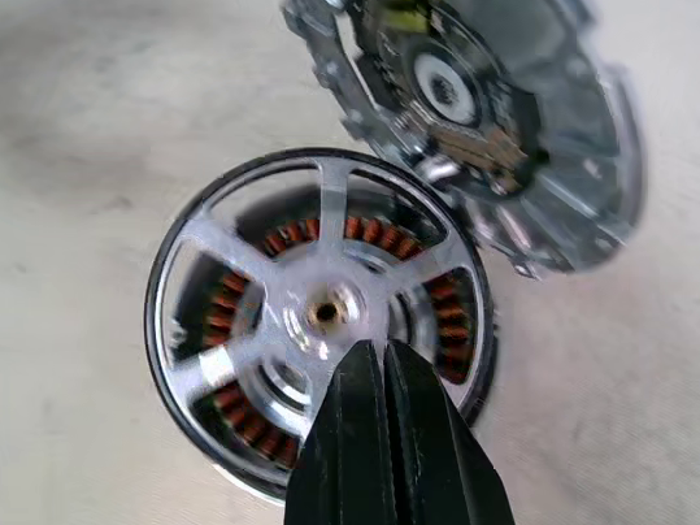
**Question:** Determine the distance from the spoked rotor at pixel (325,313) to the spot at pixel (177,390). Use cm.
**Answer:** 3.7 centimeters

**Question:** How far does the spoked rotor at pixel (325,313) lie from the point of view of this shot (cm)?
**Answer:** 11.6 centimeters

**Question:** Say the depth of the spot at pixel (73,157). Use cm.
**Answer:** 20.7 centimeters

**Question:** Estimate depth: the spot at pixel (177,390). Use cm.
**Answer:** 11.2 centimeters

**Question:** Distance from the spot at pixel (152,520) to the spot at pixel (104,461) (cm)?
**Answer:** 2.5 centimeters

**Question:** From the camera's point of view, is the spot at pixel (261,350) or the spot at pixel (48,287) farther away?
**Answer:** the spot at pixel (48,287)

